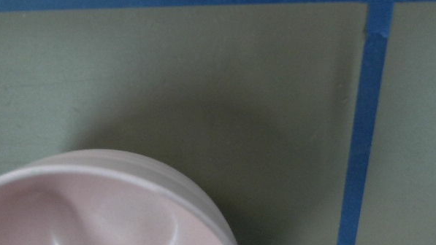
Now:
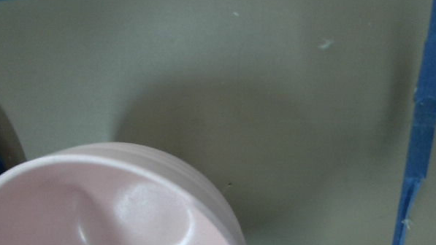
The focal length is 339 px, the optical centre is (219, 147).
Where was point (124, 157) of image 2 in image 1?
moved
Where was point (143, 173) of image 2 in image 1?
moved
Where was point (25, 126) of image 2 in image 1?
out of view
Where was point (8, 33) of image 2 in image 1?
out of view
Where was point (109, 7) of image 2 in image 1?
out of view
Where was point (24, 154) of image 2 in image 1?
out of view
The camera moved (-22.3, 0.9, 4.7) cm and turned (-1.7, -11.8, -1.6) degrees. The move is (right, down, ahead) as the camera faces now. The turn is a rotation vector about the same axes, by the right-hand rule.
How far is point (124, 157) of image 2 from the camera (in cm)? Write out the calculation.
Same point in image 1: it moved, so can't triangulate
Depth ~ 12.1 cm
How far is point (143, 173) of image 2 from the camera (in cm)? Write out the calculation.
Same point in image 1: it moved, so can't triangulate
Depth ~ 11.5 cm
